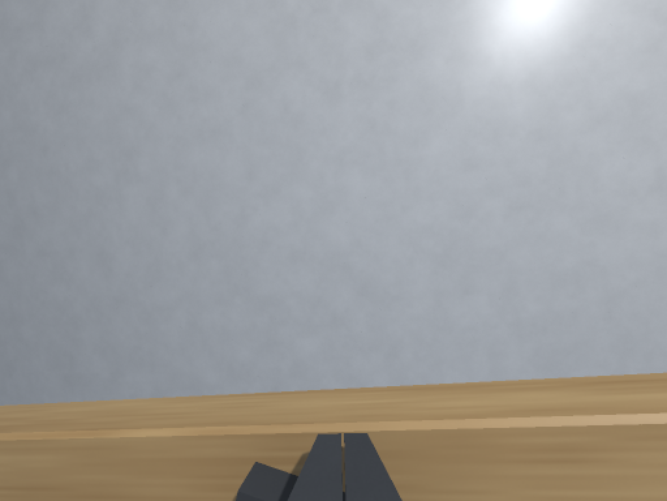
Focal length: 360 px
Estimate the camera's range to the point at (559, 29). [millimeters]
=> 660 millimeters
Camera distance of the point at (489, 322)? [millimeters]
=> 723 millimeters
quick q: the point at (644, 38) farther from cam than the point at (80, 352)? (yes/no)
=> No
